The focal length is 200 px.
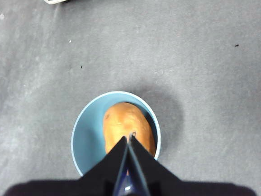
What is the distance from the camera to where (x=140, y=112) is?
258 millimetres

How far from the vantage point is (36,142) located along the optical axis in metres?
0.360

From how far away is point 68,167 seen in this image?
32.6 centimetres

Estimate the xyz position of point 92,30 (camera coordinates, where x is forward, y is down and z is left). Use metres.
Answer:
(0.376, -0.124, 0.070)

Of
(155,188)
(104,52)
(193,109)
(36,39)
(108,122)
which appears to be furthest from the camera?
(36,39)

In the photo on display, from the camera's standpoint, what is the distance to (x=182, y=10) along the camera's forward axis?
1.052 feet

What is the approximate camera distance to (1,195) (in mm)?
360

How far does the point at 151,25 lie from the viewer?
13.14 inches

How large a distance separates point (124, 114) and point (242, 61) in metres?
0.170

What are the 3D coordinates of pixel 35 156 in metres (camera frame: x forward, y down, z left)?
(0.354, 0.102, 0.166)

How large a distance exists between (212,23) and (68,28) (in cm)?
26.1

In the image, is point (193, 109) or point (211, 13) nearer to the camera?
point (193, 109)

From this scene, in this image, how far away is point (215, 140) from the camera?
0.257m

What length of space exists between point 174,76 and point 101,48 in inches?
5.51

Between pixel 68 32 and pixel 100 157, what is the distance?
249 millimetres

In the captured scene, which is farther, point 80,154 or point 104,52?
point 104,52

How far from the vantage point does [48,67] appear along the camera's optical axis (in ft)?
1.292
